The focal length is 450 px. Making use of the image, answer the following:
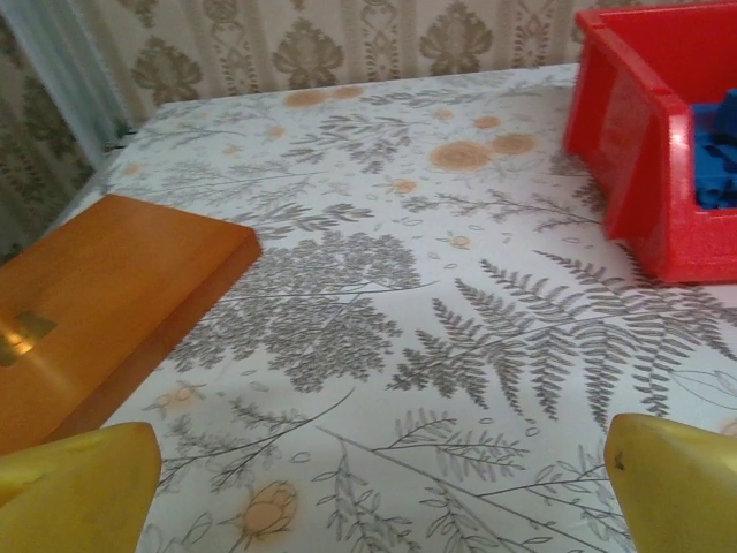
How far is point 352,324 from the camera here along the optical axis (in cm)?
21.4

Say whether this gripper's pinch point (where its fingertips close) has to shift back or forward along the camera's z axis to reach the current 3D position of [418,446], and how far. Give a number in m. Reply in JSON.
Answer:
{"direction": "forward", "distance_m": 0.074}

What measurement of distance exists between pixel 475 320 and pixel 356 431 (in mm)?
75

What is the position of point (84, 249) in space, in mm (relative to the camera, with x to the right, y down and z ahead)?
(-161, -16, 249)

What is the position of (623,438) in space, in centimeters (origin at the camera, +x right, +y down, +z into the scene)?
(5.0, 3.2, 8.8)

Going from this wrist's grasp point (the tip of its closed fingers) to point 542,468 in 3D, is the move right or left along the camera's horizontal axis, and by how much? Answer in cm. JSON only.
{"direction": "right", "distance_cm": 5.8}

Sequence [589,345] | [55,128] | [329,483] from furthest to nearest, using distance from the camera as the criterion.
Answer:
1. [55,128]
2. [589,345]
3. [329,483]

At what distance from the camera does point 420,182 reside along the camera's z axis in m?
0.297

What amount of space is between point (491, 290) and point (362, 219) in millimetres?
93

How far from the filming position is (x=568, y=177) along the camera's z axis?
0.284 metres

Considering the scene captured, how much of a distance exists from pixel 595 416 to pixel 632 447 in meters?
0.093

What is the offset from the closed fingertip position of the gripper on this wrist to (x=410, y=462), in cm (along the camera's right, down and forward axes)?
(1.2, 3.3, 7.0)

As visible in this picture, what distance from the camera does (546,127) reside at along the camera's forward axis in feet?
1.100

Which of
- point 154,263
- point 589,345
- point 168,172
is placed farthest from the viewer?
point 168,172

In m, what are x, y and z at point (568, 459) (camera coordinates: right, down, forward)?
(0.070, 0.065, 0.158)

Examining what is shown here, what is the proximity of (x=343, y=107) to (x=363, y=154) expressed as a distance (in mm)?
91

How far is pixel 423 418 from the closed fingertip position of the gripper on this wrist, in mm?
86

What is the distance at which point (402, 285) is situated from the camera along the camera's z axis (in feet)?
0.754

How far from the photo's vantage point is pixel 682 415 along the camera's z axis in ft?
0.544

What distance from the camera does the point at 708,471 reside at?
6.7 centimetres

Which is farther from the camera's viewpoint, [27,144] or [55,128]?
[55,128]

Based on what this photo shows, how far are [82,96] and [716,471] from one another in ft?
1.743

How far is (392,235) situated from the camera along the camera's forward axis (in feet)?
0.851

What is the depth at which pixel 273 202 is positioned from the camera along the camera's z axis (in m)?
0.297

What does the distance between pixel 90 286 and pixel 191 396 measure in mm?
87

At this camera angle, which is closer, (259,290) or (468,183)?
(259,290)

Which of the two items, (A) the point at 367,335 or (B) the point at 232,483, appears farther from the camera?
(A) the point at 367,335
